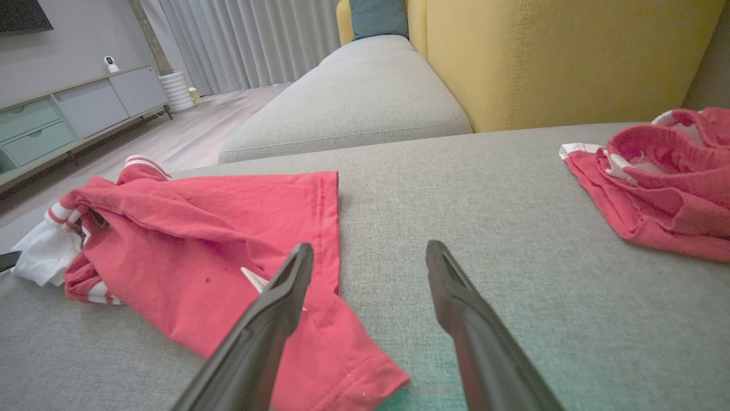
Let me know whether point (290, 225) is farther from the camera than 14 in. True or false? false
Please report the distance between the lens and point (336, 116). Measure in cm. about 59.0 cm
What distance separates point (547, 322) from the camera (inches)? about 5.5 in
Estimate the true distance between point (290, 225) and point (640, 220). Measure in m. about 0.235 m
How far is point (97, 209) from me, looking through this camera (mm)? about 201 mm
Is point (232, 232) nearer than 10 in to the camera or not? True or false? true
